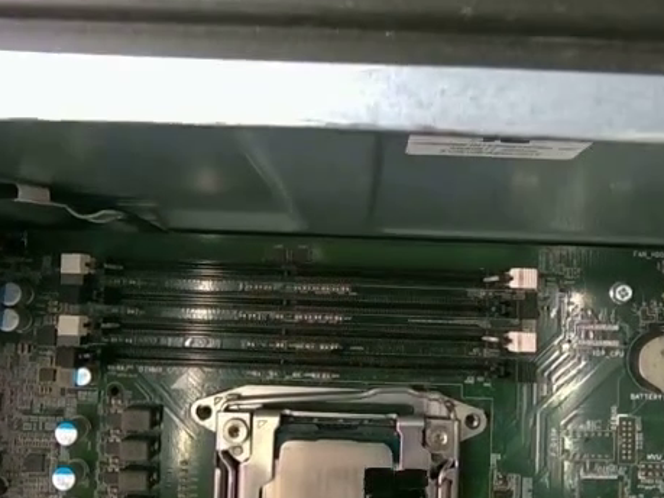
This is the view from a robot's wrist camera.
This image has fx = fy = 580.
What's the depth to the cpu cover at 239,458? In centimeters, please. about 19.6 cm
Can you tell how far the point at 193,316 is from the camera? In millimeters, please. about 203 mm
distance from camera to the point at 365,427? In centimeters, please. about 19.4 cm
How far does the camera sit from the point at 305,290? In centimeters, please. about 20.2 cm
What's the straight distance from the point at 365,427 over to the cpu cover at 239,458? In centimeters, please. about 4.5 cm
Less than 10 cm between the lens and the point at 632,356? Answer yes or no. no
